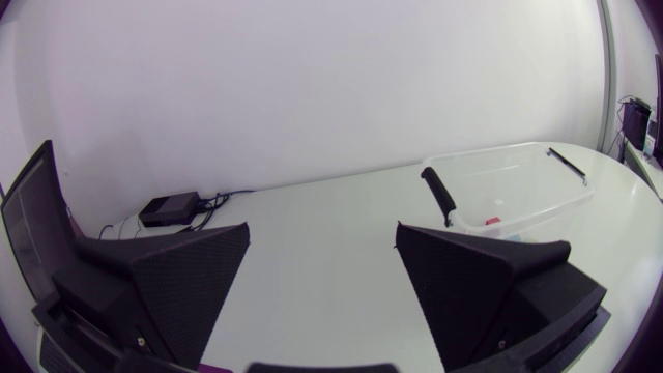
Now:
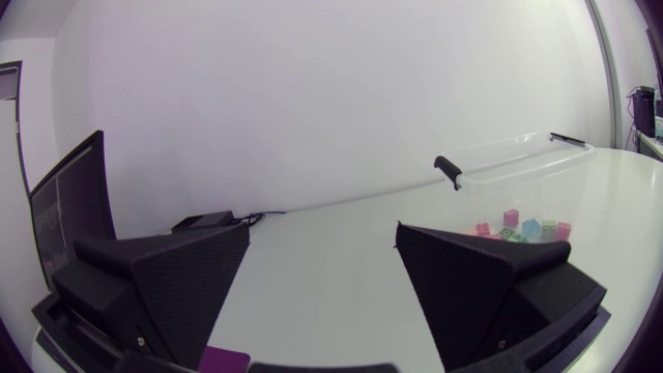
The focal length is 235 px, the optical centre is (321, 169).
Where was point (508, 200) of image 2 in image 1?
[490, 200]
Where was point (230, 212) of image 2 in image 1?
[196, 193]
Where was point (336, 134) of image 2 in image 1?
[306, 110]
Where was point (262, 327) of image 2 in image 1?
[241, 341]
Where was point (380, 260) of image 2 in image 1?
[354, 264]
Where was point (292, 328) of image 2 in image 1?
[270, 343]
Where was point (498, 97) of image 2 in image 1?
[488, 81]
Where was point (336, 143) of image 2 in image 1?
[306, 120]
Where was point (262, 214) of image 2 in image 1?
[230, 194]
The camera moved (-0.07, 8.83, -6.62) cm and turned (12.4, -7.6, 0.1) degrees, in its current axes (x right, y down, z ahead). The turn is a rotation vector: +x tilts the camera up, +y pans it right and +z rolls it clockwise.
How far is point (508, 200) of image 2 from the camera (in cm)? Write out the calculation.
Match in image 1: (490, 200)
Lens distortion: too large to triangulate
Depth ≈ 45.7 cm
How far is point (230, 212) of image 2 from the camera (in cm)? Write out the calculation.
Match in image 1: (196, 193)
Lens distortion: too large to triangulate
Depth ≈ 79.0 cm
